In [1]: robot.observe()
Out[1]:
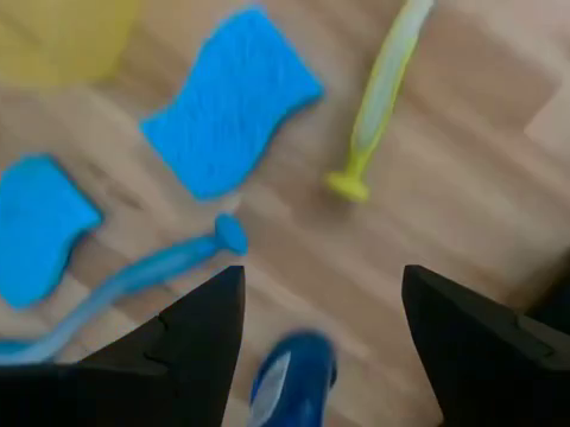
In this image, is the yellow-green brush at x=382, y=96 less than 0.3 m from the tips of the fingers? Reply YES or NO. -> YES
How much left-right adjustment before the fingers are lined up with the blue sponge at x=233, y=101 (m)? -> left: 0.047 m
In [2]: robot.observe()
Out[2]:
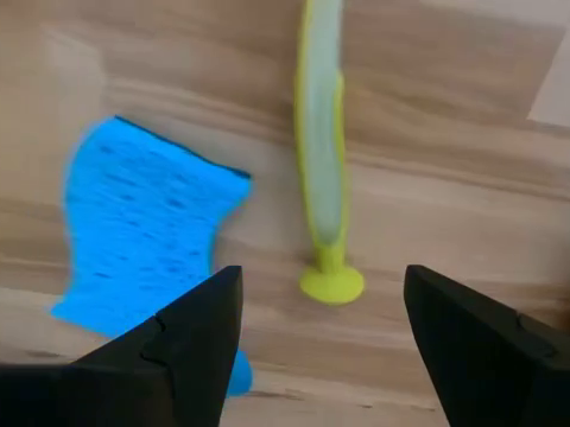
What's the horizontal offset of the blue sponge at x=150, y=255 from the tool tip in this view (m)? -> left: 0.074 m
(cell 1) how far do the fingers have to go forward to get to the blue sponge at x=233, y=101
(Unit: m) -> 0.143 m
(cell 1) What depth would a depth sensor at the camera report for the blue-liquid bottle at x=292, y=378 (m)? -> 0.230 m
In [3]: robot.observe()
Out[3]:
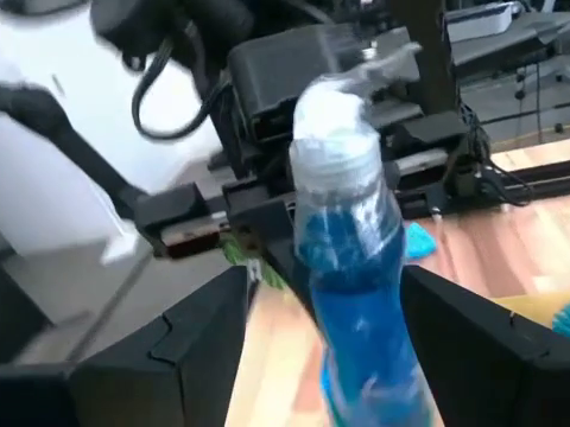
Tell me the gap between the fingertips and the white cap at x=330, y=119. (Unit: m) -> 0.052 m
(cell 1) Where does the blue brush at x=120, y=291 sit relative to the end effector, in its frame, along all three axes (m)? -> left: 0.137 m, down: 0.096 m, forward: 0.145 m
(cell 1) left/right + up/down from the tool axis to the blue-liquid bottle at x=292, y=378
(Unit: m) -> left: 0.011 m, down: 0.119 m
